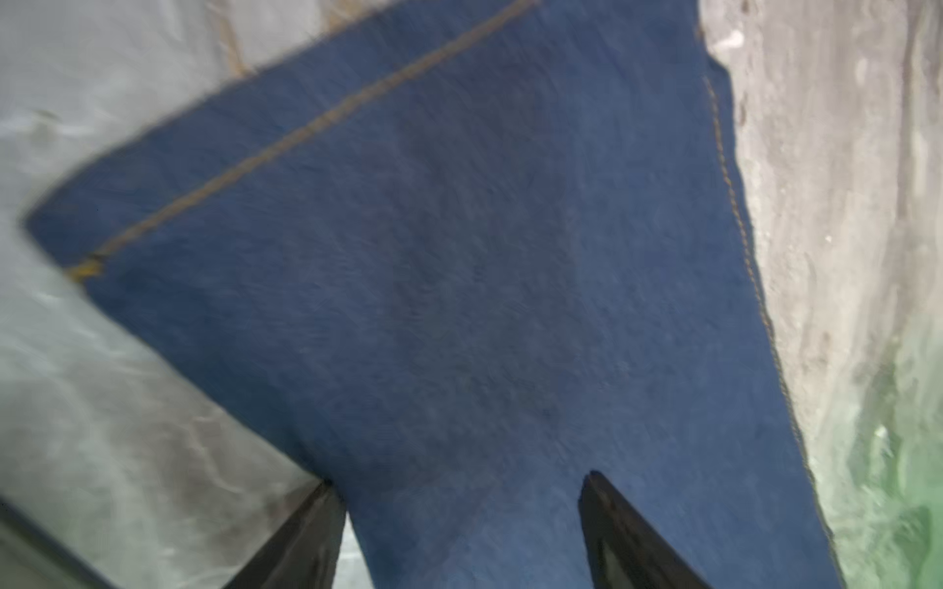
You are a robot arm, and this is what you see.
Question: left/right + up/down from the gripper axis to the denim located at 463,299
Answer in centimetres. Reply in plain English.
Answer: The in-plane displacement from the gripper axis to the denim located at 463,299 amounts to 0.2 centimetres right and 4.4 centimetres up.

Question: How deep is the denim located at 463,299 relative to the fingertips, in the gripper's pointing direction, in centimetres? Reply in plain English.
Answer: Moving straight along its axis, the tool tip reaches the level of the denim located at 463,299 after 2.9 centimetres.

